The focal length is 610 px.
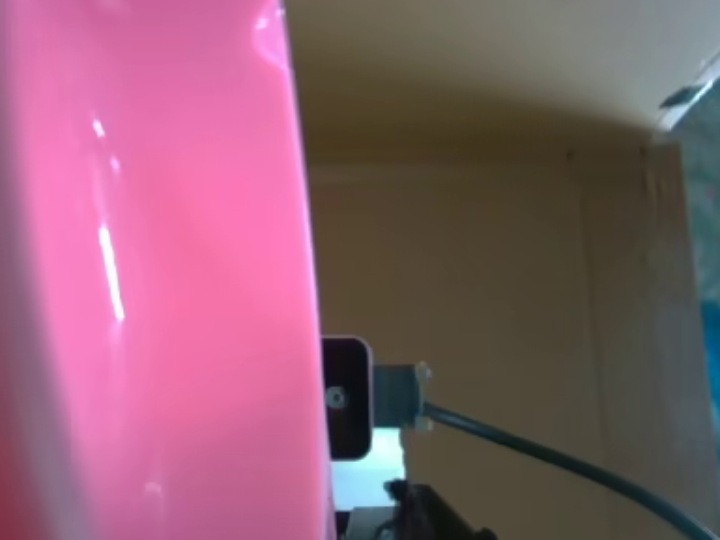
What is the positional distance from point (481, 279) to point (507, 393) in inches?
6.04

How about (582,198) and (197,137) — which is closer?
(197,137)

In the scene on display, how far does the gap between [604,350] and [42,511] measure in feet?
2.704

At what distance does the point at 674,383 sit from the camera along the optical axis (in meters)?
0.783

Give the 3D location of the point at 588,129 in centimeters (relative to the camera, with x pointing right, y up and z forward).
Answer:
(29.5, 18.2, 82.3)

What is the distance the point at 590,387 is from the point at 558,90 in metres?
0.368

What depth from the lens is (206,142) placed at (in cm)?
7.0

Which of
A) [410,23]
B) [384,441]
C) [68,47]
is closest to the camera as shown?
[68,47]

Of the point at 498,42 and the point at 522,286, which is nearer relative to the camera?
the point at 498,42

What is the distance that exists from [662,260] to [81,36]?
86.6cm

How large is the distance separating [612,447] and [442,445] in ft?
0.685

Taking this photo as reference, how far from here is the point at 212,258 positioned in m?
0.069

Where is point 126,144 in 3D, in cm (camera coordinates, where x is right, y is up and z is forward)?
(-2.6, 1.4, 6.5)

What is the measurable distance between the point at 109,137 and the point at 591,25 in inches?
25.67

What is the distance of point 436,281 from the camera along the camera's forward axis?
2.734ft

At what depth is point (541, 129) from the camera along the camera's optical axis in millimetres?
822

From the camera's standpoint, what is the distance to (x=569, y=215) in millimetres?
840

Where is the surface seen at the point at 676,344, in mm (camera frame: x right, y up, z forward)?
(397, -96, 794)

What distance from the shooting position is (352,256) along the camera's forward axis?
0.853 meters

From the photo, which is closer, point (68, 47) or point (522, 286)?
point (68, 47)

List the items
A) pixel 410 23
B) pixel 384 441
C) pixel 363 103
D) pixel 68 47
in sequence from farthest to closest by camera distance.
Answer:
pixel 363 103
pixel 410 23
pixel 384 441
pixel 68 47

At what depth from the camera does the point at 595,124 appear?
2.647ft

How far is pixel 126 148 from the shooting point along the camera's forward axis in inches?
2.57
